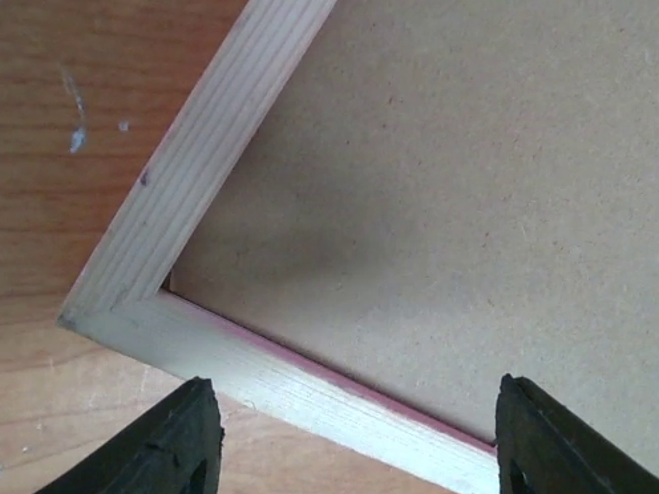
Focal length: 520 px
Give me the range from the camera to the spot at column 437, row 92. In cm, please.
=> 13 cm
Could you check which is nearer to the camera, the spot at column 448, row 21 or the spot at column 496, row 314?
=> the spot at column 448, row 21
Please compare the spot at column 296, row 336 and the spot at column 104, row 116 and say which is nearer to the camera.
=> the spot at column 104, row 116
